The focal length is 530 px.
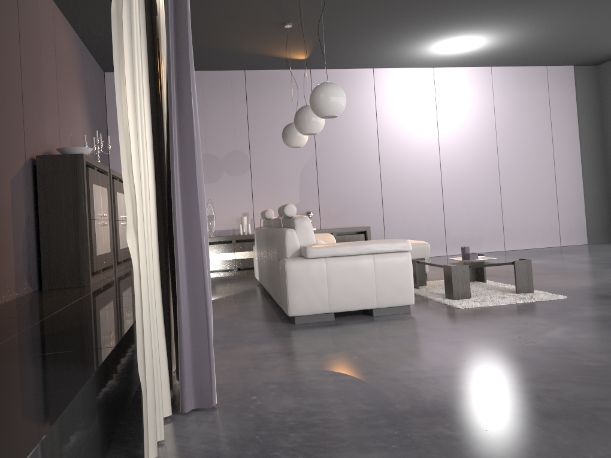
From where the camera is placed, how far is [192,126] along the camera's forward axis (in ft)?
6.78

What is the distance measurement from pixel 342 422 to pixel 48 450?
40.5 inches

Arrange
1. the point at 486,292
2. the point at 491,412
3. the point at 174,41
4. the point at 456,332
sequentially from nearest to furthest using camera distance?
the point at 491,412
the point at 174,41
the point at 456,332
the point at 486,292

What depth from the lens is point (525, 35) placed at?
7.03 meters

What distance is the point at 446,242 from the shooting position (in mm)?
8395

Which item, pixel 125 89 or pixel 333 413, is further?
pixel 333 413

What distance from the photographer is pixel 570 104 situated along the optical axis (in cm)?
876

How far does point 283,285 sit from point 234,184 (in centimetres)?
427

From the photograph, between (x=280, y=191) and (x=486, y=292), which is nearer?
(x=486, y=292)

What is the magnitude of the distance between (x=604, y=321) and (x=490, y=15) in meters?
4.31

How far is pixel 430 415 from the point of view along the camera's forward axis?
6.37 ft

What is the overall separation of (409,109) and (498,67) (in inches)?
67.3

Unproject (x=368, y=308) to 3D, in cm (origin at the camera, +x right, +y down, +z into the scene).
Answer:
(44, 56, 380)

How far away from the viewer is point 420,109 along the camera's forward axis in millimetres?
8307

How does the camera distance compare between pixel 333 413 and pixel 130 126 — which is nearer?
pixel 130 126

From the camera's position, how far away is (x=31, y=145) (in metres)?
4.23

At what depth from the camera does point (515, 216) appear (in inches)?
339

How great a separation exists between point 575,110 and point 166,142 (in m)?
8.10

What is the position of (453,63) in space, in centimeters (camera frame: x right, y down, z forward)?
(232, -259, 818)

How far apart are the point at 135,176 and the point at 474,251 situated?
753cm

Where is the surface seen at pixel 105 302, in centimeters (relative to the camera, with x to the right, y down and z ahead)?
(-122, 45, 326)

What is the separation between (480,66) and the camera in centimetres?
842

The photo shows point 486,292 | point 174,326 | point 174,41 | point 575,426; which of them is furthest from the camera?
point 486,292
